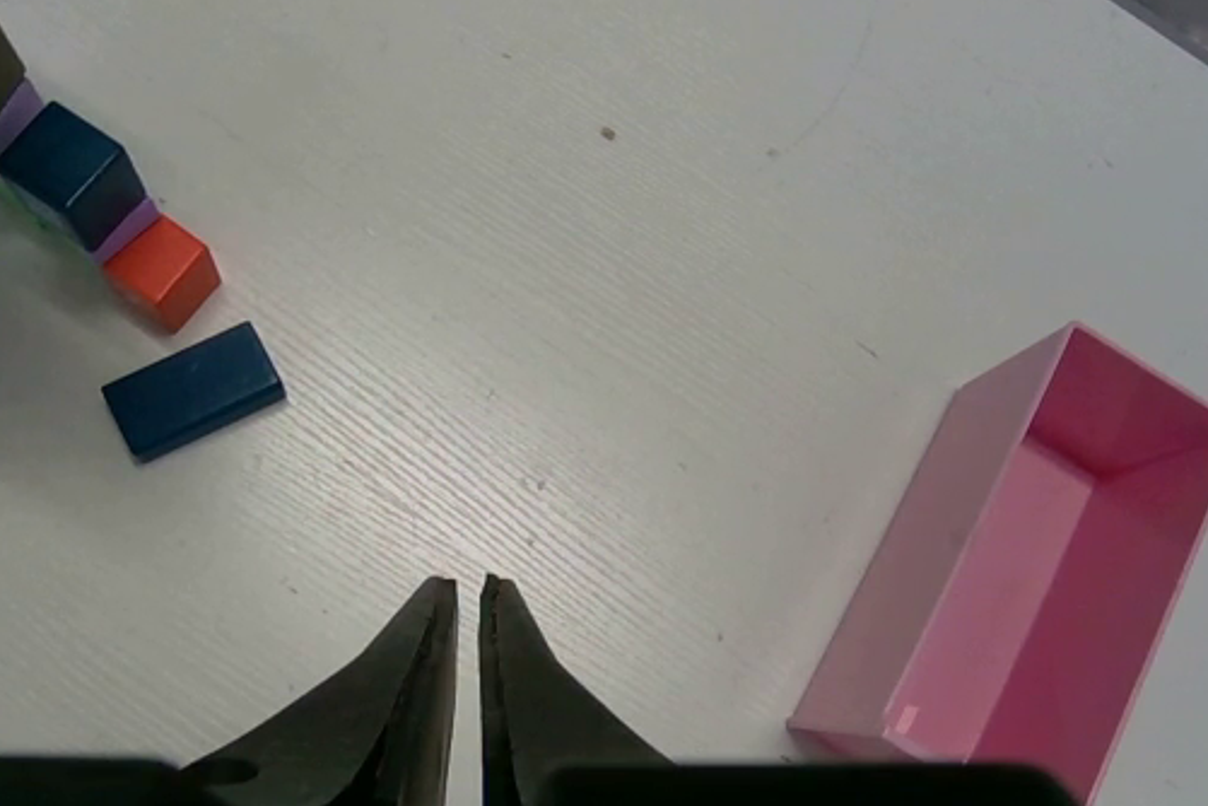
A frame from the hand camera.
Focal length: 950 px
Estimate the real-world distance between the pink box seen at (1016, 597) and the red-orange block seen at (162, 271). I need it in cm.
35.7
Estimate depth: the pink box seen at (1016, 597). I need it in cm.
38.4
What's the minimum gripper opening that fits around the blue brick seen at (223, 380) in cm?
3.2
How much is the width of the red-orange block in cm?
3.3
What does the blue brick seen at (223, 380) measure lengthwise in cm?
5.9
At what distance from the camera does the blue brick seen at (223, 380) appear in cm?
35.0
